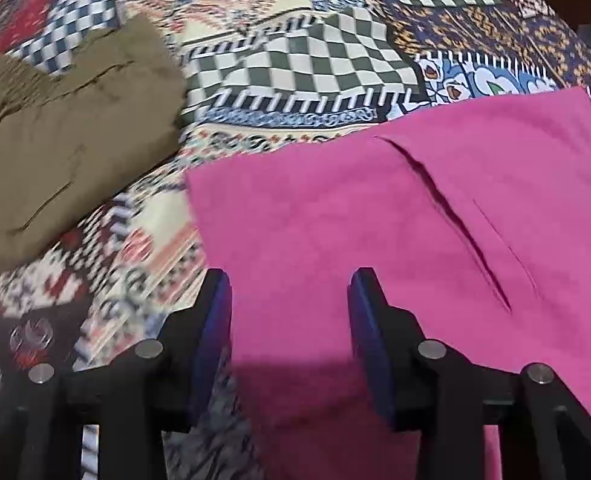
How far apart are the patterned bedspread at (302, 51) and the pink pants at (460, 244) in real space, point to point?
My estimate is 0.159 m.
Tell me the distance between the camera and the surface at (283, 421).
Estimated at 0.108 m.
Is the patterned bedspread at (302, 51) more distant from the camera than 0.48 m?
nope
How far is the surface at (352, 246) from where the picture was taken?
It's roughly 0.141 m from the lens.
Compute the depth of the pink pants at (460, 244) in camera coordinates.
The depth is 0.140 m.
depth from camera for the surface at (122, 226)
Around 0.178 m.
